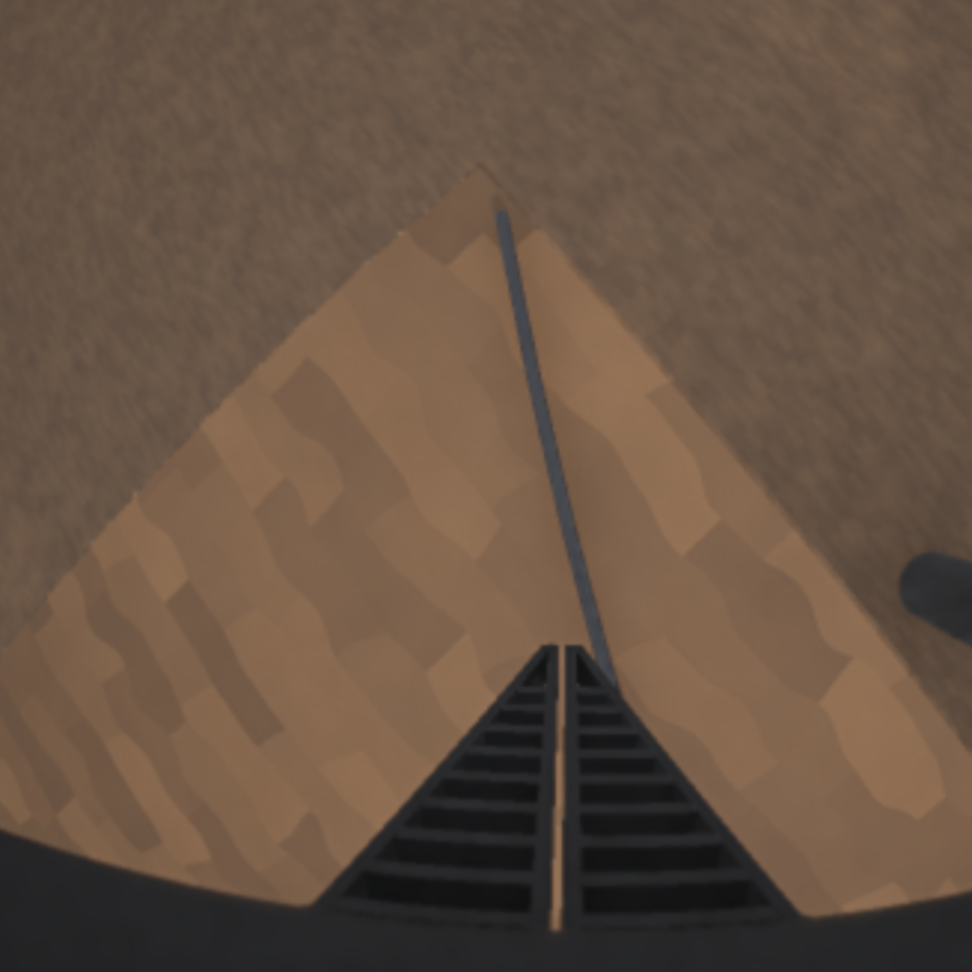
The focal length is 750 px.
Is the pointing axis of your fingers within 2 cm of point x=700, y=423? No.
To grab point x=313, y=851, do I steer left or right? left
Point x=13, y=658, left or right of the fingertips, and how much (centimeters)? 25.3 to the left
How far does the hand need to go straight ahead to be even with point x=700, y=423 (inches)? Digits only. 4.3
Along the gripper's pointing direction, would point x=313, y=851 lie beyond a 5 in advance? No.
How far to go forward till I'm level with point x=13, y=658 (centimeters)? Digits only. 12.3
